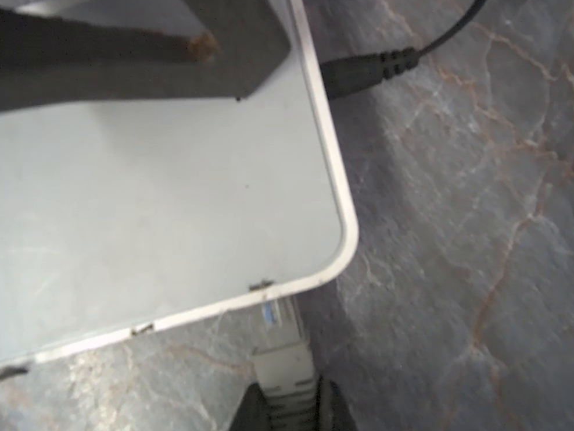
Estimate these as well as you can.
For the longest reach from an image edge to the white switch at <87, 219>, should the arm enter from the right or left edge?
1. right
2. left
1
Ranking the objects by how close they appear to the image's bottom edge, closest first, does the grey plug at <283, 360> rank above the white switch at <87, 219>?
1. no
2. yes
2
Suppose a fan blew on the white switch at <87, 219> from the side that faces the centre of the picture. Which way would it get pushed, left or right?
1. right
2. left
2
